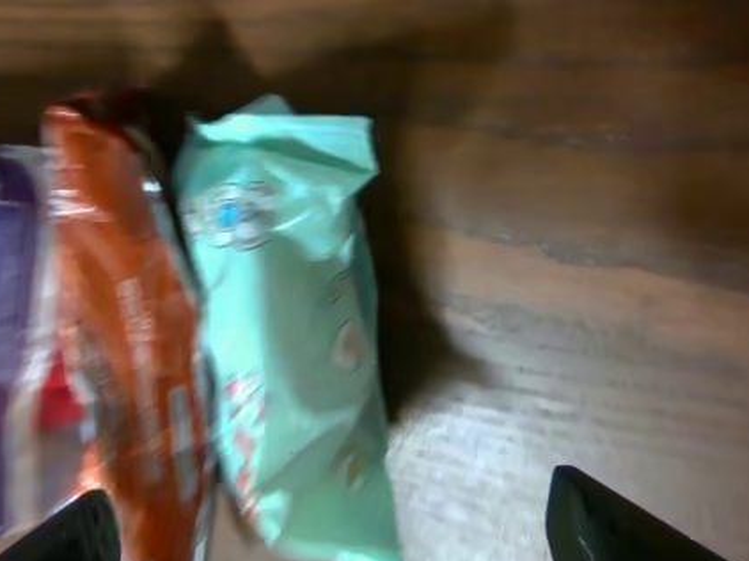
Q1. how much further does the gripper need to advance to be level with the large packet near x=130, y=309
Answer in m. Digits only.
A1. 0.060

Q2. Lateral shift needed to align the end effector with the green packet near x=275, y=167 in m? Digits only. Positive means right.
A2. -0.008

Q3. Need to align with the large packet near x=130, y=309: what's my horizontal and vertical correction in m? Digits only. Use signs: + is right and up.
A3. [-0.047, 0.013]

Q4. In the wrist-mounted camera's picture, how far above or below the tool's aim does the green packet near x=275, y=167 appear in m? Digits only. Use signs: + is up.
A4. 0.050

